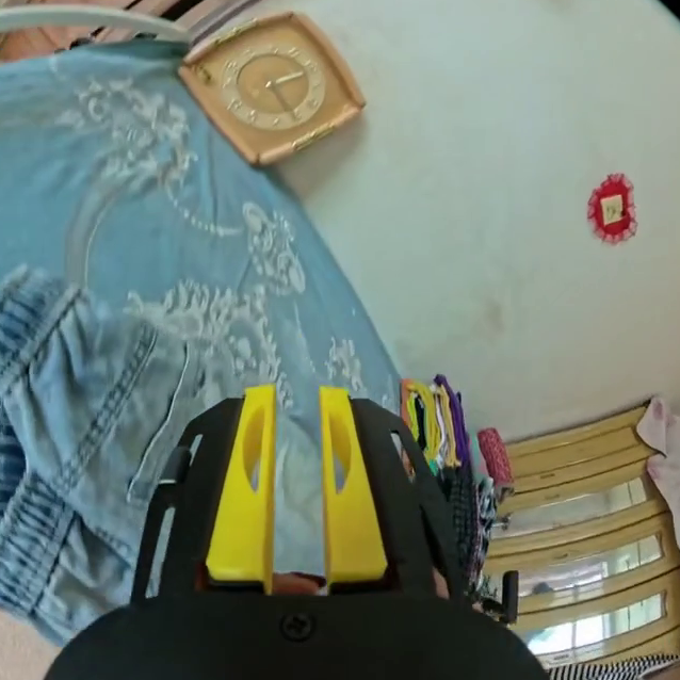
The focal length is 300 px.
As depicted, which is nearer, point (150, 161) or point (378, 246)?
point (150, 161)

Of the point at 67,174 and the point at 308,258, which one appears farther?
the point at 308,258

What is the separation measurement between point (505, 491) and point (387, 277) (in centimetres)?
122.0

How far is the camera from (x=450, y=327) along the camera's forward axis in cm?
124.6

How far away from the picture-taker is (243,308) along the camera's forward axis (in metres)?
0.493

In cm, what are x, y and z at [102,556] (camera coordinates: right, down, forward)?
(-18.0, 16.0, 13.9)

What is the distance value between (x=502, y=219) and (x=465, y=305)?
1.214ft

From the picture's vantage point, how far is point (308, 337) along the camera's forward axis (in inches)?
26.85

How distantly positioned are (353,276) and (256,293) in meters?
0.621

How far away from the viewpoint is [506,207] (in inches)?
35.32

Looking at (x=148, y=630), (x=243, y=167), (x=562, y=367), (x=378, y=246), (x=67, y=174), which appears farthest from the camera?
(x=562, y=367)

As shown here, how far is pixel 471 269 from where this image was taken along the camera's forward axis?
1062 mm

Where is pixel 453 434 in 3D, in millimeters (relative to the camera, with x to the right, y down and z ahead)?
(439, 339, 1063)

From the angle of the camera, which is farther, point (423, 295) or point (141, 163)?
point (423, 295)

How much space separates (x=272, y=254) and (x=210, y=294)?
263 millimetres

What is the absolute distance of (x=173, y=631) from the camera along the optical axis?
31mm

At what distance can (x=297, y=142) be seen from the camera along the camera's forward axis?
70.5cm

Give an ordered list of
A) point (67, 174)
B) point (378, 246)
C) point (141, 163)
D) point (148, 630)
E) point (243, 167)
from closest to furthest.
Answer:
point (148, 630) < point (67, 174) < point (141, 163) < point (243, 167) < point (378, 246)

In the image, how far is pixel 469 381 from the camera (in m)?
1.457

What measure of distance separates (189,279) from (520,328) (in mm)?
1309

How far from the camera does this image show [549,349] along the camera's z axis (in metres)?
1.281

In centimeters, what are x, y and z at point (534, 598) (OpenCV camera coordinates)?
(123.3, 139.7, 112.0)

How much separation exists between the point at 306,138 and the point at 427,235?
0.500 meters
